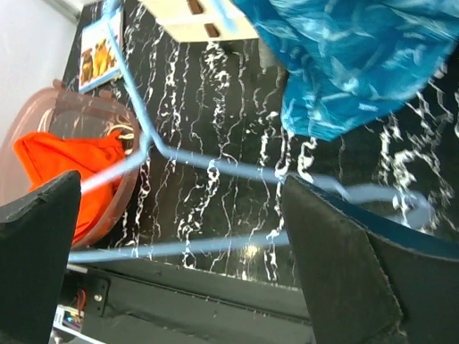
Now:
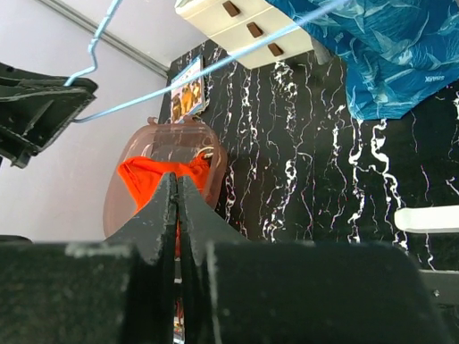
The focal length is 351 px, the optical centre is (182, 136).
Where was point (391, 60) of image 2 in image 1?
[337, 85]
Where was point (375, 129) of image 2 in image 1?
[304, 146]
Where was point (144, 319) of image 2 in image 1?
on the gripper
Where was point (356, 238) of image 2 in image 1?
[272, 255]
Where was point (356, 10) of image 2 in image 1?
[322, 33]
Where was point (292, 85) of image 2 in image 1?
[224, 74]
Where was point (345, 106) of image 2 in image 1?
[277, 114]
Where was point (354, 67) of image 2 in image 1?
[300, 84]
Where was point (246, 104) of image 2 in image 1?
[171, 83]
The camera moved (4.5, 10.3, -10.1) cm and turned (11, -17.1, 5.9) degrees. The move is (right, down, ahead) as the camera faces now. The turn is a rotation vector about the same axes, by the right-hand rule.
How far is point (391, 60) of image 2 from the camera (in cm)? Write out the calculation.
Match in image 1: (337, 85)
Lens distortion: small
Corrected for the turn = (337, 85) rotated by (-11, 17.1, -5.9) degrees = (478, 125)
Disparity in x = 478 − 391 = 87 px
Pixels from centre = 478 − 182 = 296 px
Depth = (focal length × move right − pixels from centre × move ahead) / disparity = (351 × 4.5 − 296 × (-10.1)) / 87 = (1579.5 − (-2989.6)) / 87 = 4569.1 / 87 = 52.5 cm
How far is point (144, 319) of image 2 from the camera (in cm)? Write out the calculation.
Match in image 1: it moves with the camera, so can't triangulate
Depth ≈ 5.3 cm
